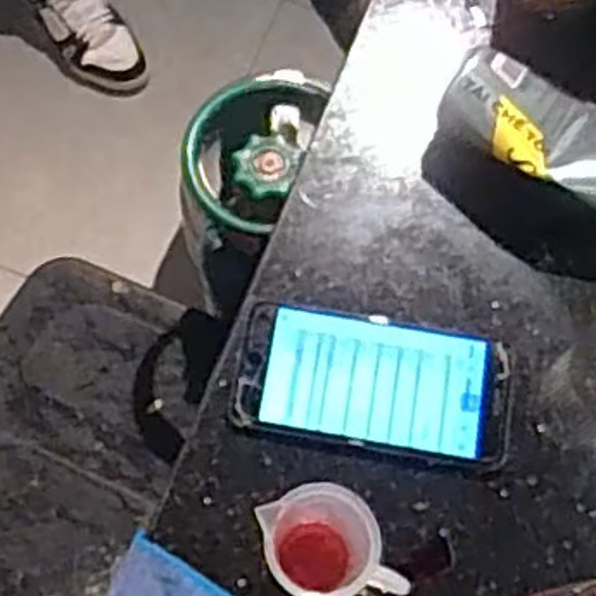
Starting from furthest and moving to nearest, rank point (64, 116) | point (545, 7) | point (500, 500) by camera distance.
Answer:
point (64, 116), point (545, 7), point (500, 500)

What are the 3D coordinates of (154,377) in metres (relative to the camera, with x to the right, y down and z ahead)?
(-0.134, 0.074, 0.911)

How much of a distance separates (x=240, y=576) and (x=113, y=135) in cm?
103.1

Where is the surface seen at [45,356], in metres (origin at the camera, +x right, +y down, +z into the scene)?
(-0.238, 0.055, 0.918)

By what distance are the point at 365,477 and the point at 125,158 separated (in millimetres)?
982

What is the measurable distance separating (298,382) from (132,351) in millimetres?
398

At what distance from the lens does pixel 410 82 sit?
2.059ft

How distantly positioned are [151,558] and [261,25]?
1.156 meters

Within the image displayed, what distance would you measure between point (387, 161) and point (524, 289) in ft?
0.372

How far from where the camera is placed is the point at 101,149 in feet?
4.732

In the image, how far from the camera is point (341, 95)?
0.622 metres

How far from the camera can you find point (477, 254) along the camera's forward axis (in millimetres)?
590

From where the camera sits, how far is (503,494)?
540 millimetres

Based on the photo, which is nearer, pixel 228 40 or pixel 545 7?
pixel 545 7

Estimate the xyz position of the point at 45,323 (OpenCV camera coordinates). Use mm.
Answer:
(-240, 25, 927)

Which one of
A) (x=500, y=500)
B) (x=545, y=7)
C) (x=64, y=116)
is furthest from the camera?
(x=64, y=116)

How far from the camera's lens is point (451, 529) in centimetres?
53.6

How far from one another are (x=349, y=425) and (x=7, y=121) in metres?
1.076

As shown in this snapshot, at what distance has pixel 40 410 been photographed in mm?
902

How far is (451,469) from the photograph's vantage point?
1.783 feet

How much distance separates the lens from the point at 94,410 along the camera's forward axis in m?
0.904

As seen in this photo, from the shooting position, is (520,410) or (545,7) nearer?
(520,410)
